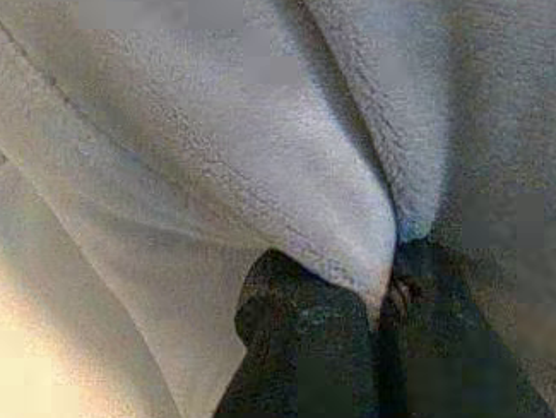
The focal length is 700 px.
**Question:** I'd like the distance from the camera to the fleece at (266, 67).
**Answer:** I'd estimate 7.7cm.

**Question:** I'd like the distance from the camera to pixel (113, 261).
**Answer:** I'd estimate 12.2cm.

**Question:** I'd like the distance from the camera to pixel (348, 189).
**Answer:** I'd estimate 8.0cm.

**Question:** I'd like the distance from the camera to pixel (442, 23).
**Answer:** I'd estimate 7.3cm.

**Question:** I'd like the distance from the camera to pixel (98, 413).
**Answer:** I'd estimate 19.0cm.

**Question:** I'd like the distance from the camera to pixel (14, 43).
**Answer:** I'd estimate 9.3cm.

